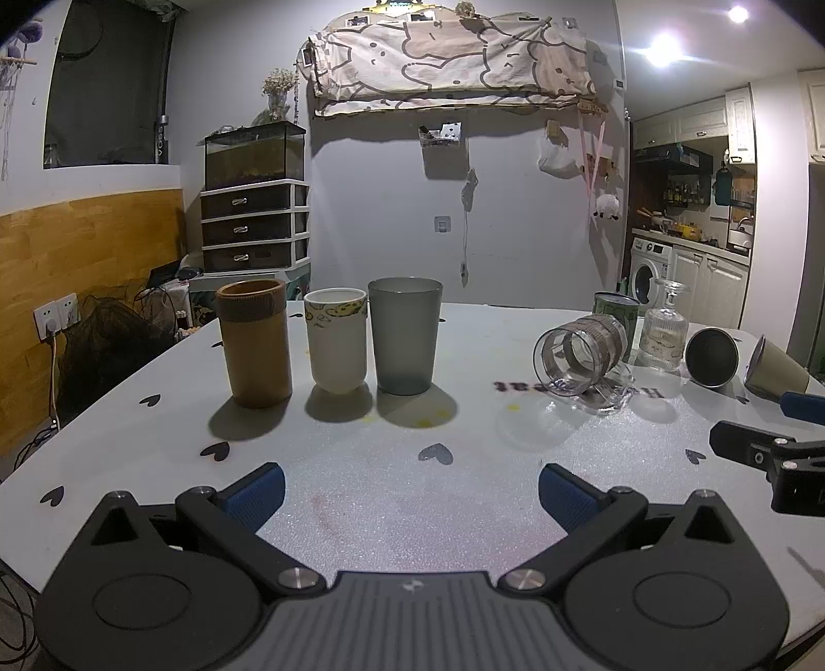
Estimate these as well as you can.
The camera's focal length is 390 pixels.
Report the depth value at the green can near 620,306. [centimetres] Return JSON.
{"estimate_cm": 46.7}

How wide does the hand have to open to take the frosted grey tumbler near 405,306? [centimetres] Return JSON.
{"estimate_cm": 6.2}

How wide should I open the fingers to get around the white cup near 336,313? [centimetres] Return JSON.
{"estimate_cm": 5.7}

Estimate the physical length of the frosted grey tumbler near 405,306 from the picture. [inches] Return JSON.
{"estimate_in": 4.8}

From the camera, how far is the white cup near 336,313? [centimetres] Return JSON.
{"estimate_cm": 34.8}

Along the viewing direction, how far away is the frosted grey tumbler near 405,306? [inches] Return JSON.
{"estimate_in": 13.7}

